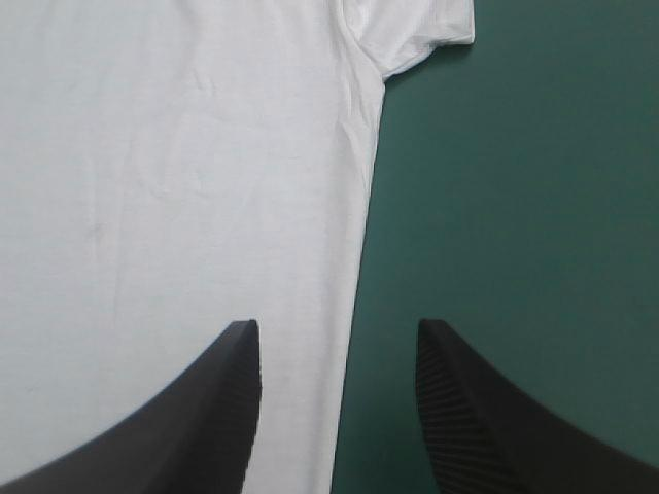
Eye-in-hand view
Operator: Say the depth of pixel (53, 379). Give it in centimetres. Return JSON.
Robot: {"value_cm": 27.8}
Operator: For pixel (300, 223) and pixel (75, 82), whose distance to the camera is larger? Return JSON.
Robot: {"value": "pixel (75, 82)"}
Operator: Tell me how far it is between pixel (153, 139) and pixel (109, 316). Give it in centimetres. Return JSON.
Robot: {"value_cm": 11.4}
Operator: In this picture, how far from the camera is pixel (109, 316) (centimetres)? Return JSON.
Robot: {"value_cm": 28.7}
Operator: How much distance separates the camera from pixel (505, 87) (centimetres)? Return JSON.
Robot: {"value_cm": 31.3}
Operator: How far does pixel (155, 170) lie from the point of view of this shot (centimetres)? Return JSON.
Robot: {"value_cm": 31.9}
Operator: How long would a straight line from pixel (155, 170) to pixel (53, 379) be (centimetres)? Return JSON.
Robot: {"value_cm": 13.1}
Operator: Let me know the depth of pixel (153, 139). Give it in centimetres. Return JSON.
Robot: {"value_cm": 32.8}
